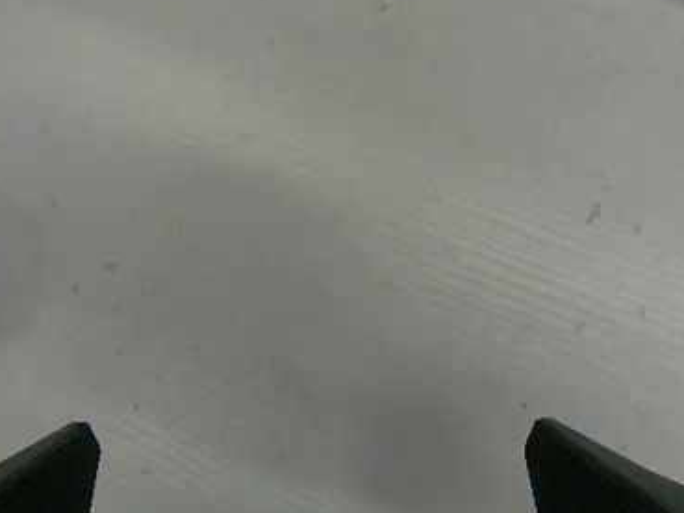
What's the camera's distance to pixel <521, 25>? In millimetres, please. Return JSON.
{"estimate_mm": 256}
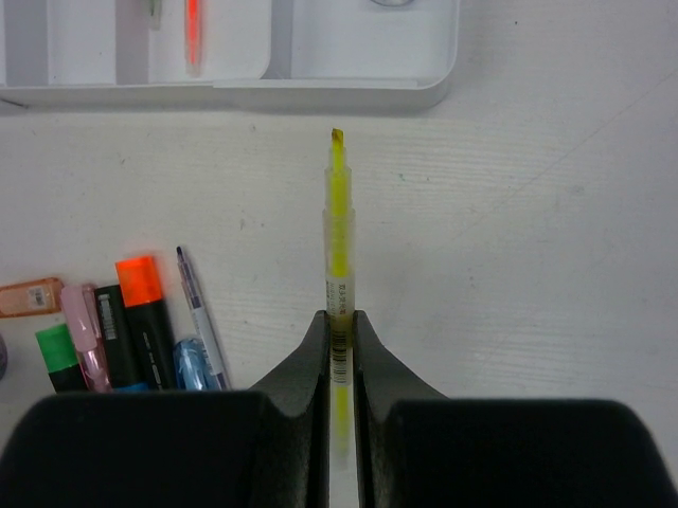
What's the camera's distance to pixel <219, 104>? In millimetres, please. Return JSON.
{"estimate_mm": 276}
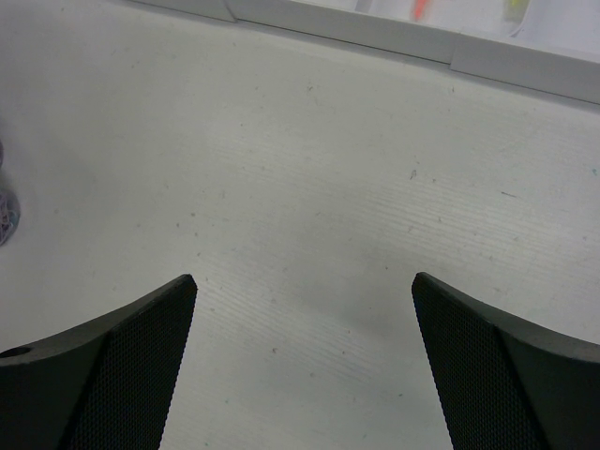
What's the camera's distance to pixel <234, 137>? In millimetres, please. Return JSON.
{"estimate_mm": 290}
